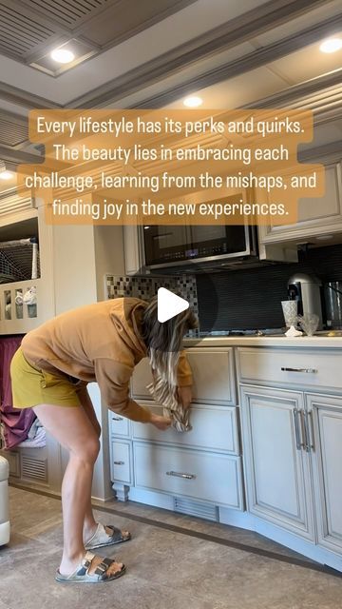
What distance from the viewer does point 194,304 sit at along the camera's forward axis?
3.23m

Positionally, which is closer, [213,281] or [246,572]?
[246,572]

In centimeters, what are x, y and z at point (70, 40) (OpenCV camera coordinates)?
(-37, -97, 174)

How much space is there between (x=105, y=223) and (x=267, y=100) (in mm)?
1273

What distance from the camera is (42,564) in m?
2.08

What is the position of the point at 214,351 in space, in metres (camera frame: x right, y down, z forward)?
(0.22, 0.24, 2.37)

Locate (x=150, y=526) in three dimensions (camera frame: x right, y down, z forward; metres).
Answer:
(-0.10, 1.13, 2.42)

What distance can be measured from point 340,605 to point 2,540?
1489 millimetres

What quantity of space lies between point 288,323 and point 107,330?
1103 millimetres

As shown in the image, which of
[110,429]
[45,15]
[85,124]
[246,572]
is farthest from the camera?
[110,429]

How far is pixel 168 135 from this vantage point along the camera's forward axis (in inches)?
98.0

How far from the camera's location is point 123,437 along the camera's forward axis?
277 cm

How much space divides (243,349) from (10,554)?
4.71 ft

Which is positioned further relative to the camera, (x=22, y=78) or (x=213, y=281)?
(x=213, y=281)

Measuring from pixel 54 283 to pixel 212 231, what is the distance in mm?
1120

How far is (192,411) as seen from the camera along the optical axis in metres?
2.46

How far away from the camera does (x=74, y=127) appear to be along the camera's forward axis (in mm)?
2424

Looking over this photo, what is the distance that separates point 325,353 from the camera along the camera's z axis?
1886mm

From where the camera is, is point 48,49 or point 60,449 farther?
point 60,449

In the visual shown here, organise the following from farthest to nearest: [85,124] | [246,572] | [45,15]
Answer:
[85,124] > [246,572] > [45,15]

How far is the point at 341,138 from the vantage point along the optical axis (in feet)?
7.20

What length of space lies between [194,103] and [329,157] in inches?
27.5

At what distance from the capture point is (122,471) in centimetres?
276
